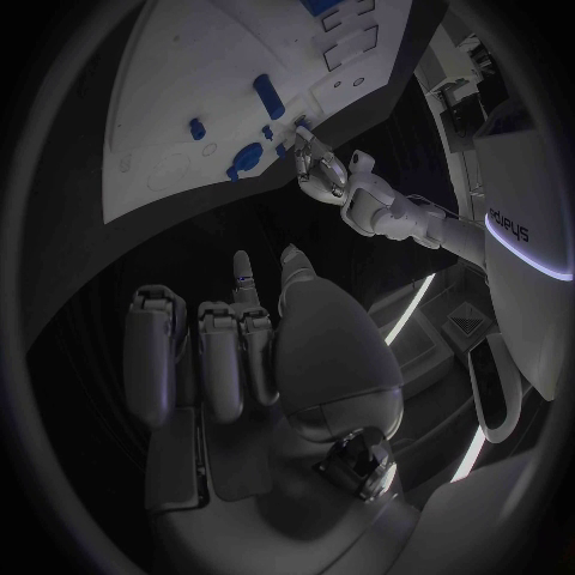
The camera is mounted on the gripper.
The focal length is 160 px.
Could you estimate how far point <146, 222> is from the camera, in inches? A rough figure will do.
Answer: 9 in
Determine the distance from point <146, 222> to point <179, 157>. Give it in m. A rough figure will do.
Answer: 0.14 m
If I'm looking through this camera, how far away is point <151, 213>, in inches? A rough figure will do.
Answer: 8 in
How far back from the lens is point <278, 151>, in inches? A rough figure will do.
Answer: 12 in
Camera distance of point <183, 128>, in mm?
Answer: 105 mm
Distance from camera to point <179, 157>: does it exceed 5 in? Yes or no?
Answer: yes
